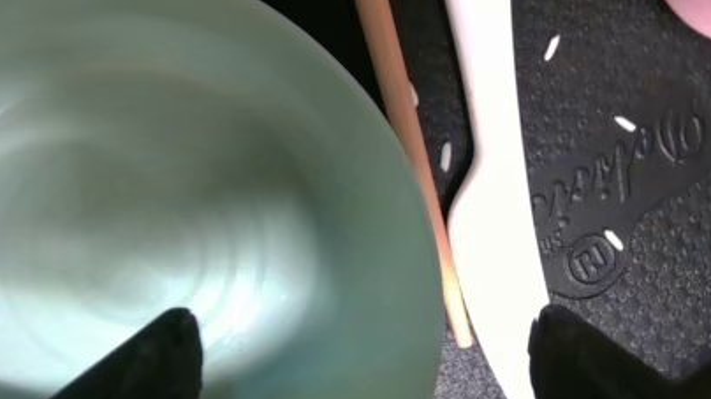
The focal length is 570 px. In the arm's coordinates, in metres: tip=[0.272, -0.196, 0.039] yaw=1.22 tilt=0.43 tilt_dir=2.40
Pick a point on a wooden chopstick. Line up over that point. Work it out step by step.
Wooden chopstick: pixel (388, 60)
Where the gripper would land: (330, 258)
Gap right in the picture ~ 0.013 m
Gap up in the picture ~ 0.049 m
Picture right, in the arm's axes = (cos(yaw), sin(yaw)) = (cos(1.22), sin(1.22)) = (0.344, 0.939)
Picture up, in the arm's axes = (-sin(yaw), cos(yaw)) = (-0.939, 0.344)
Move = gap right * picture right + gap up * picture up = 0.013 * (0.344, 0.939) + 0.049 * (-0.939, 0.344) = (-0.042, 0.029) m
New position = tip + move = (0.272, -0.196) + (-0.042, 0.029) = (0.230, -0.167) m
Distance to move = sqrt((-0.042)**2 + 0.029**2) = 0.051 m
Lined up before the move (within 0.02 m)? 0.051 >= 0.02, so no
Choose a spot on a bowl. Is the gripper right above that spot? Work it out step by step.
Bowl: pixel (55, 88)
Where the gripper would land: (330, 258)
Gap right in the picture ~ -0.055 m
Gap up in the picture ~ 0.042 m
Picture right, in the arm's axes = (cos(yaw), sin(yaw)) = (cos(1.22), sin(1.22)) = (0.344, 0.939)
Picture up, in the arm's axes = (-sin(yaw), cos(yaw)) = (-0.939, 0.344)
Move = gap right * picture right + gap up * picture up = -0.055 * (0.344, 0.939) + 0.042 * (-0.939, 0.344) = (-0.058, -0.037) m
New position = tip + move = (0.272, -0.196) + (-0.058, -0.037) = (0.214, -0.233) m
Distance to move = sqrt((-0.058)**2 + (-0.037)**2) = 0.069 m
Lined up (within 0.02 m)? 0.069 >= 0.02, so no
